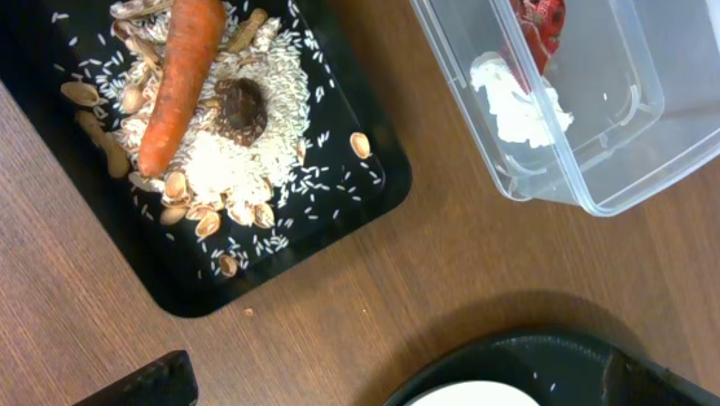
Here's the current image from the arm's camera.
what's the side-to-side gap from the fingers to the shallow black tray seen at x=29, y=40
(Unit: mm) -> 232 millimeters left, more or less.
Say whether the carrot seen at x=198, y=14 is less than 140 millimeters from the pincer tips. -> no
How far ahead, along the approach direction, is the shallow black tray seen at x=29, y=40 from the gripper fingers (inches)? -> Approx. 8.3 inches.
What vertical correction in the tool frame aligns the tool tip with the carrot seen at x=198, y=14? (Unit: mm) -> Shift 74 millimeters up.
